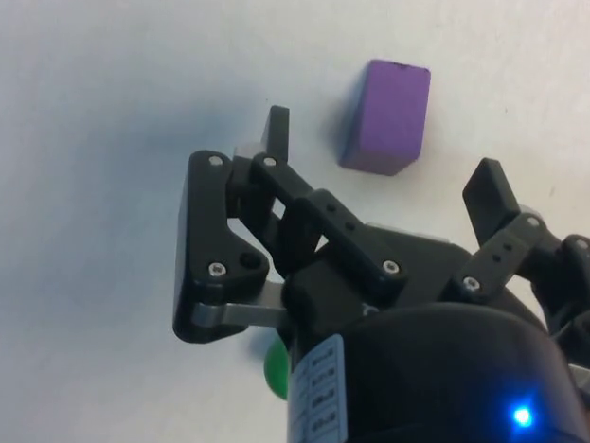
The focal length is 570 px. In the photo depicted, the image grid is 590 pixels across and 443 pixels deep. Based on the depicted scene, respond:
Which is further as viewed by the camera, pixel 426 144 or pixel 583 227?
pixel 583 227

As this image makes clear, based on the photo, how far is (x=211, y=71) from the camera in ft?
0.876

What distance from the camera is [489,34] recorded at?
10.15 inches

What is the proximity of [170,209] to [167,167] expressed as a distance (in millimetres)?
27

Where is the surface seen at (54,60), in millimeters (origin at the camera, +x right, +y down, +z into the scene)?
(-109, -73, 264)

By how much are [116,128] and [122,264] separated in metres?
0.091

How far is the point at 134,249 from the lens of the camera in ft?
1.095

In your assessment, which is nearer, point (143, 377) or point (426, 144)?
point (426, 144)

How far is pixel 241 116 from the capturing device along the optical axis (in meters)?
0.282

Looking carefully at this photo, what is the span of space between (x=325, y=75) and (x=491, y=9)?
0.076m

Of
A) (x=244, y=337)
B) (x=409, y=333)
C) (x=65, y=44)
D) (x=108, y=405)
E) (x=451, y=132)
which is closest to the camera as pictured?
(x=409, y=333)

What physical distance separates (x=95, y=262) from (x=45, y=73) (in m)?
0.117

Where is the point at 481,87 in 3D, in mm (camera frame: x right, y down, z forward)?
(88, -63, 273)

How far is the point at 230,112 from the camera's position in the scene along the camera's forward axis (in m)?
0.280

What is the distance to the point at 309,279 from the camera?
0.142 meters

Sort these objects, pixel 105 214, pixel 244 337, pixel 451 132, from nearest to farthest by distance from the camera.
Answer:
1. pixel 451 132
2. pixel 105 214
3. pixel 244 337

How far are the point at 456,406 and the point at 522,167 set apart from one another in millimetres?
230

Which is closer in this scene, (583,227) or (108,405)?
(583,227)

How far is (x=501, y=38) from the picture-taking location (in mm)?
259

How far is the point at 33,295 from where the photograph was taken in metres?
0.356

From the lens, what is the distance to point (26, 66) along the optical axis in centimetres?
26.6

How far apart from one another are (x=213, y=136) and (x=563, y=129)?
174 millimetres

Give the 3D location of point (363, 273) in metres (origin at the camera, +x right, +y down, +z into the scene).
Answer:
(0.017, 0.013, 0.140)
